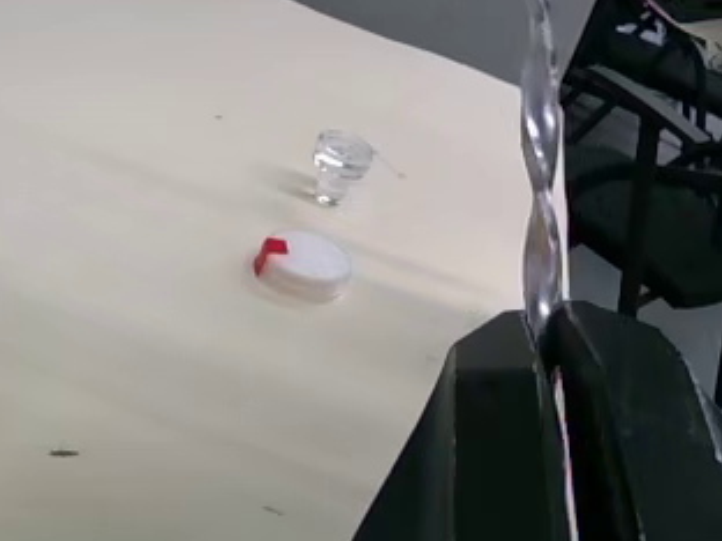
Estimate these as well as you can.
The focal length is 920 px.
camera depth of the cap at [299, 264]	15.3 in
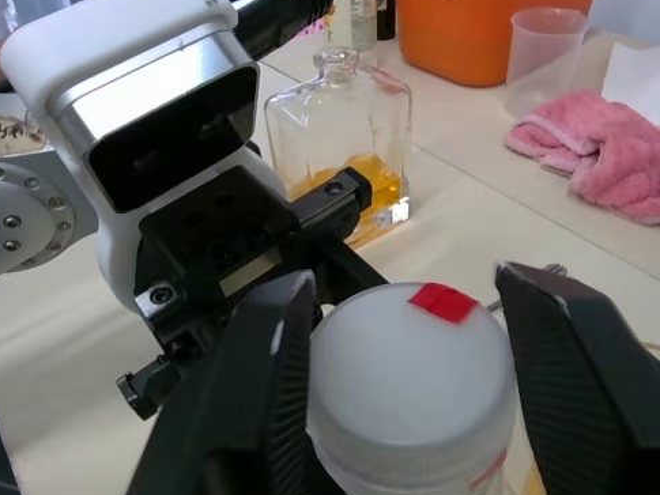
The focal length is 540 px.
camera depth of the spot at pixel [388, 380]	3.6 in
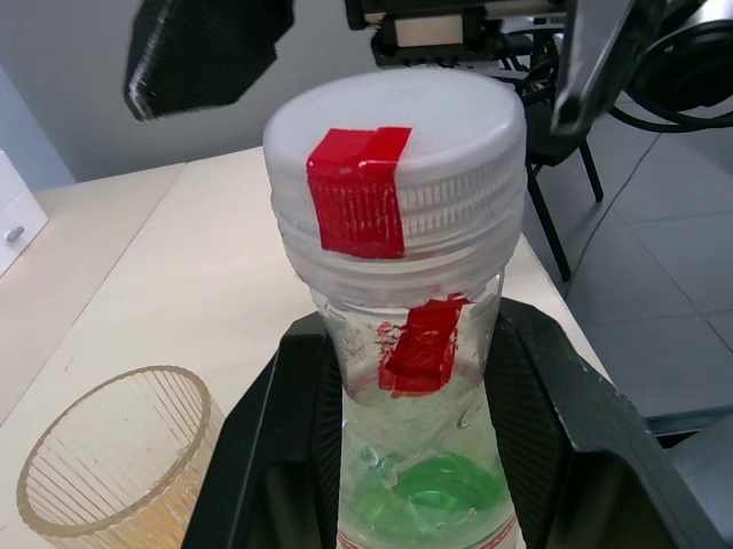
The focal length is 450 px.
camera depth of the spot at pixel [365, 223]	2.2 in
